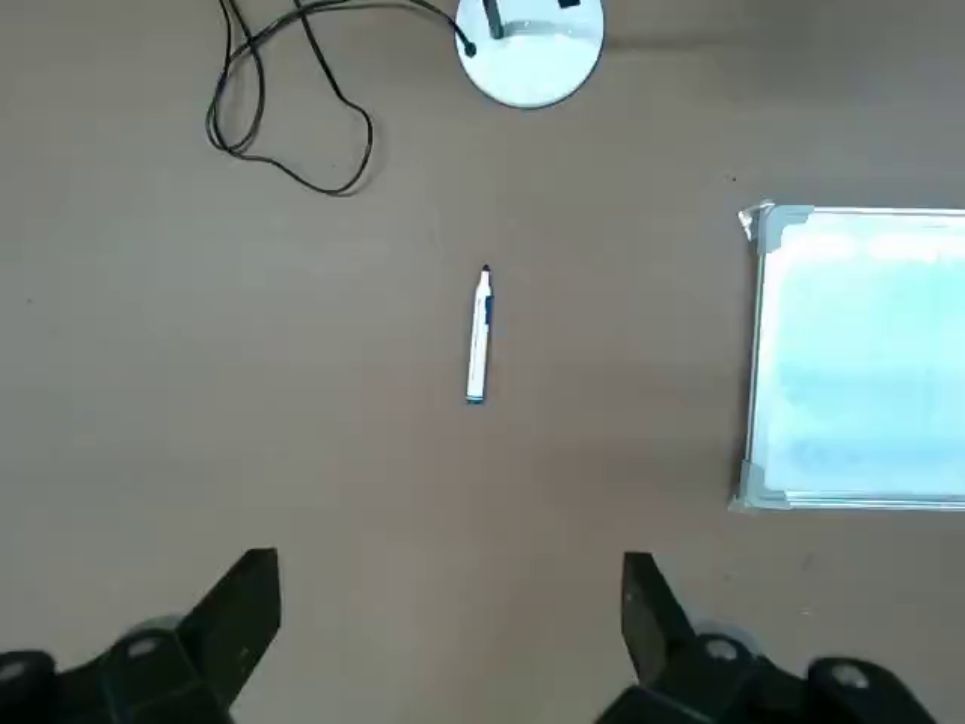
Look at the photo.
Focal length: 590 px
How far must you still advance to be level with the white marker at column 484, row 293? 43.2 cm
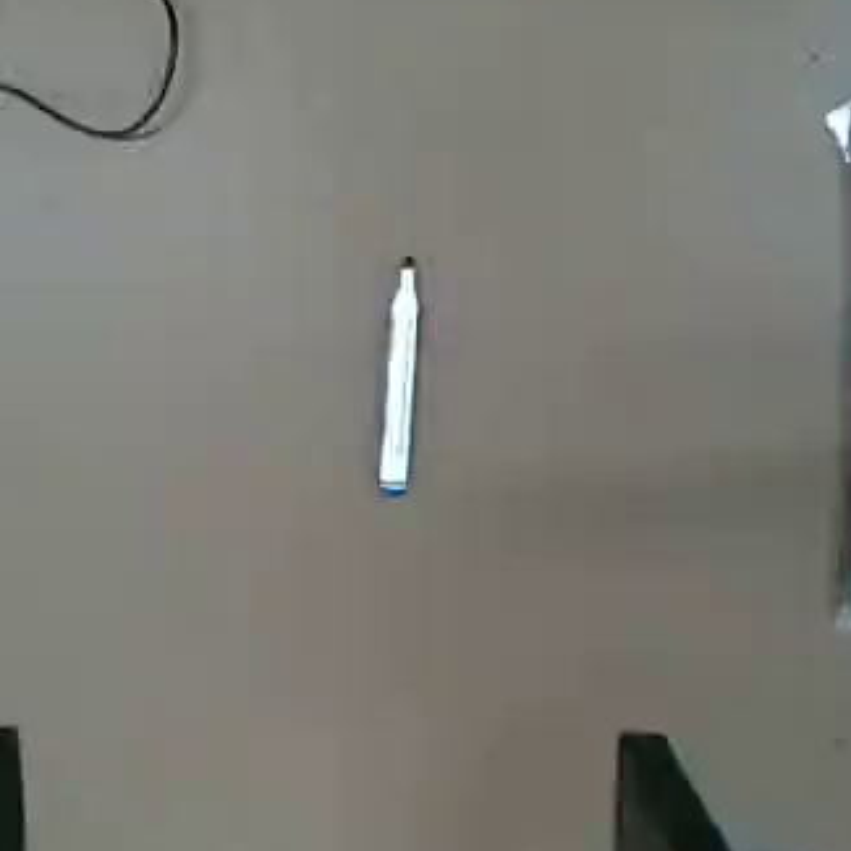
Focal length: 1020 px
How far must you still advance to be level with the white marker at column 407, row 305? 43.7 cm
